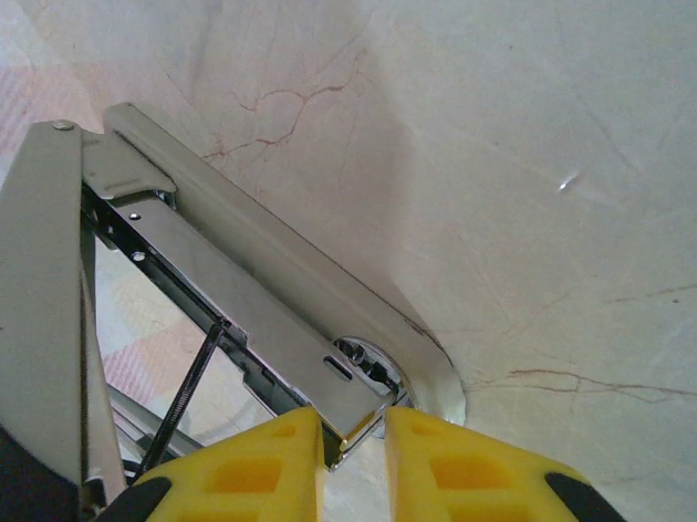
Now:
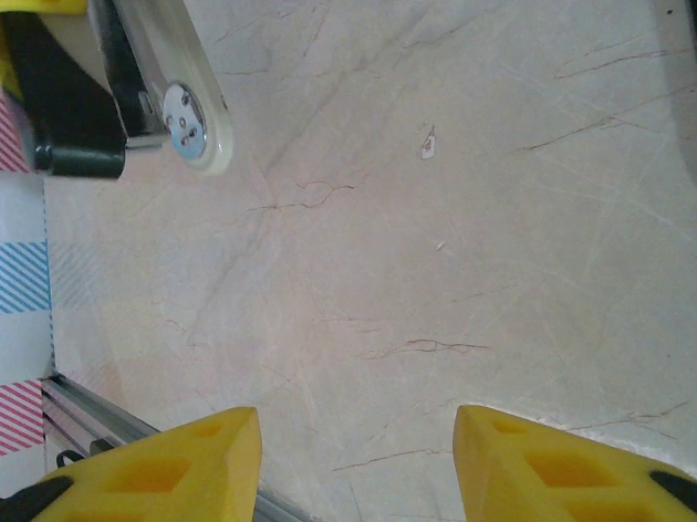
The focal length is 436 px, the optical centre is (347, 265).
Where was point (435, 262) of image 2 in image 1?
[558, 220]
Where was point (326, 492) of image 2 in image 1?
out of view
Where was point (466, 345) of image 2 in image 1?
[660, 389]
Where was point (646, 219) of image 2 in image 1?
out of view
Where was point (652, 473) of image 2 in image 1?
on the gripper
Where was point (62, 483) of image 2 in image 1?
on the gripper
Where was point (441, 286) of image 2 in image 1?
[582, 271]
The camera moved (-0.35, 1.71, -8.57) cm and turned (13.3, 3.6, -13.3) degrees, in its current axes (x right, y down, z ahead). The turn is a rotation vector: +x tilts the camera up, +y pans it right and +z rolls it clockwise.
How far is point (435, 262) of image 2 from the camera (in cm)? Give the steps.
Match in image 1: (558, 220)
Lens distortion: small
Corrected for the turn = (558, 220) rotated by (-13.3, -3.6, 13.3) degrees = (521, 367)
Disparity in y = 367 - 262 = 105 px
Pixels from centre = 367 - 265 = 102 px
Depth = (focal length * move down - pixels from centre * move ahead) / disparity = (436 * 1.71 - 102 * (-8.57)) / 105 = (745.56 - (-874.14)) / 105 = 1619.7 / 105 = 15.4 cm
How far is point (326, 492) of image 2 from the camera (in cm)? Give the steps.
Match in image 1: out of view, so can't triangulate
Depth by eye ≈ 19.9 cm
